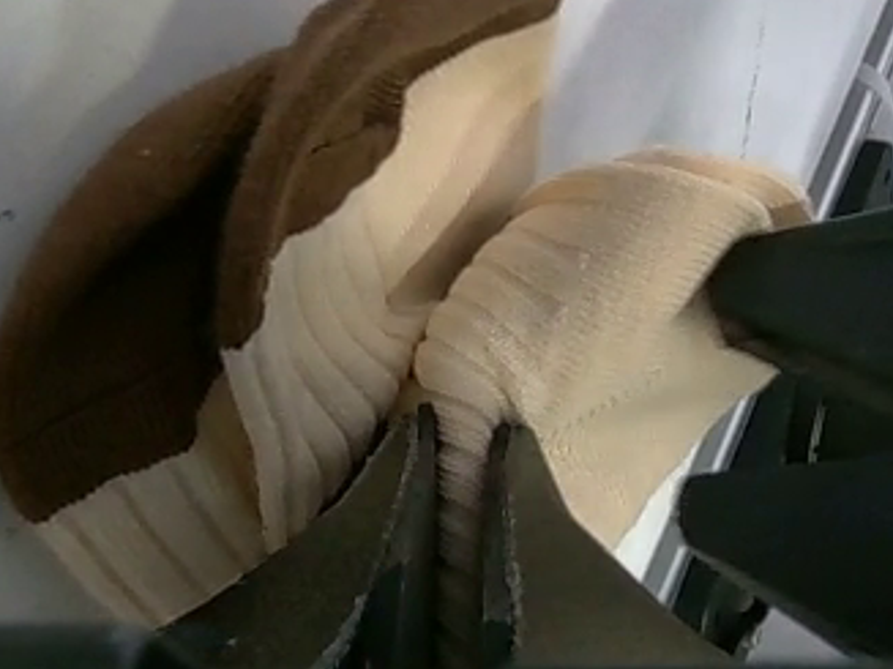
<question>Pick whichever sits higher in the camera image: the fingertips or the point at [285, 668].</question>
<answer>the fingertips</answer>
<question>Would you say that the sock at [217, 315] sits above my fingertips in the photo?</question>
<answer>yes</answer>
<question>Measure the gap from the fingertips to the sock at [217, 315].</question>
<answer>4.3cm</answer>
